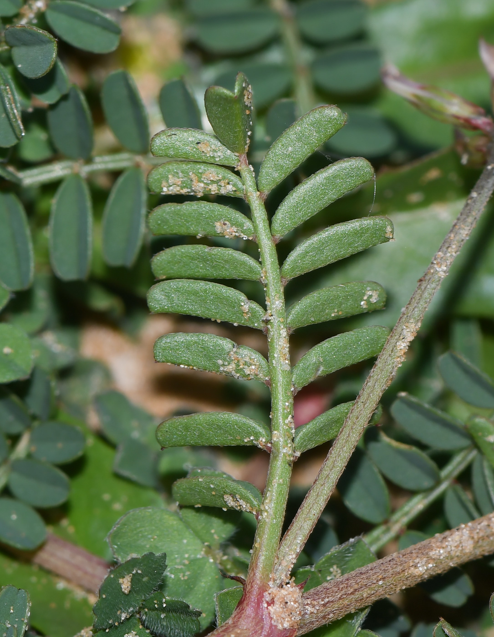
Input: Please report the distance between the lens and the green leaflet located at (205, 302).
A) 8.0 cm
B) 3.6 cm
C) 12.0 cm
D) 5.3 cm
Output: A
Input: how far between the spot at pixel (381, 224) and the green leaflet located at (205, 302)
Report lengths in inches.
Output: 0.6 in.
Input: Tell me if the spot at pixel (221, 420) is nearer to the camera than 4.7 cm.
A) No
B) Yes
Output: A
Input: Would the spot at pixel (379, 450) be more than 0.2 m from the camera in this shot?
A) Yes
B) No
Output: B
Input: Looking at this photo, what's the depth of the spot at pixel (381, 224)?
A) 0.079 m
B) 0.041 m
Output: A
